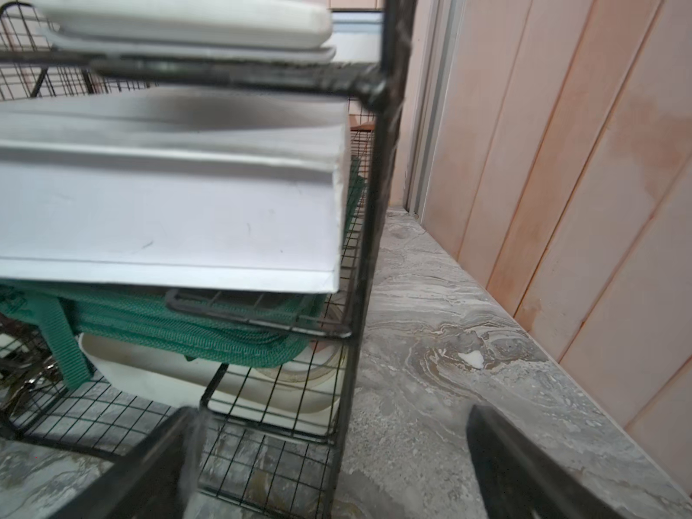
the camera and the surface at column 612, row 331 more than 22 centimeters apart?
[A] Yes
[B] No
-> A
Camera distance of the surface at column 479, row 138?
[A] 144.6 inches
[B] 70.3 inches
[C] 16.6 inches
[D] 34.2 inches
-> C
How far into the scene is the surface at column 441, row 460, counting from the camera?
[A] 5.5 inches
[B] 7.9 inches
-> B
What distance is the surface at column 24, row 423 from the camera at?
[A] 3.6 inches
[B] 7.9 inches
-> B
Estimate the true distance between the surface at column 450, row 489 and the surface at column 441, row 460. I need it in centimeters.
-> 1.6 centimeters
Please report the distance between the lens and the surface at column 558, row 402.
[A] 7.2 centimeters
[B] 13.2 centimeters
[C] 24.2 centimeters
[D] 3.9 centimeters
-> C
